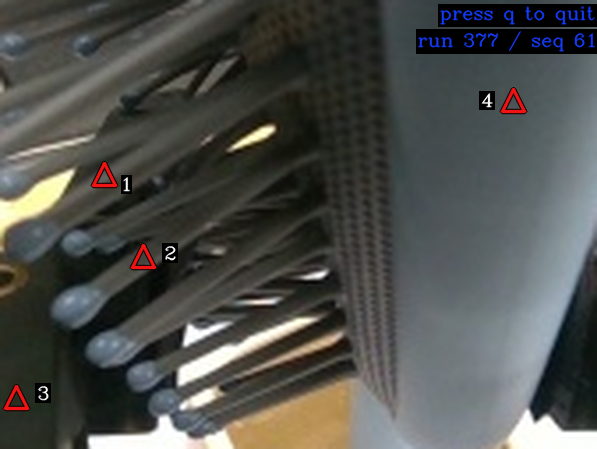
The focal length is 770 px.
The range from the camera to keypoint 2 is 7.4cm.
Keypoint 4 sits 5.1cm from the camera.
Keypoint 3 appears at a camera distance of 6.4cm.
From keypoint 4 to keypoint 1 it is 3.4cm.
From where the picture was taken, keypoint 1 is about 6.5cm away.
